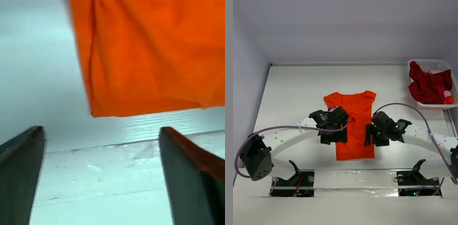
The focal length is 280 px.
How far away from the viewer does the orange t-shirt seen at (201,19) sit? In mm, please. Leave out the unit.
194

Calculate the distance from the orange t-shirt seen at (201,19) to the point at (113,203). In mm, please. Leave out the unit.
242

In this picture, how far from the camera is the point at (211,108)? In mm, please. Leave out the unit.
265

